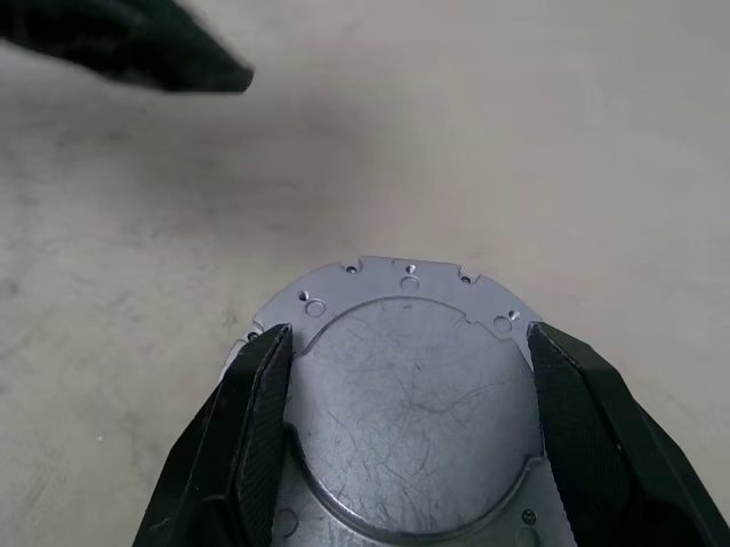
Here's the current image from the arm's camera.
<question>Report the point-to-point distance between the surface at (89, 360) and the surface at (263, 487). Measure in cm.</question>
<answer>Somewhere around 6.1 cm.</answer>
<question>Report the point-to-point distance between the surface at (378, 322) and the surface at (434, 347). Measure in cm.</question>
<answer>Somewhere around 1.4 cm.</answer>
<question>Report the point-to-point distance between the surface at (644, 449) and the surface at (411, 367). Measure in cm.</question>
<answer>Somewhere around 4.7 cm.</answer>
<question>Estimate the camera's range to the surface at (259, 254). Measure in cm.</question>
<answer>It's 13.1 cm away.</answer>
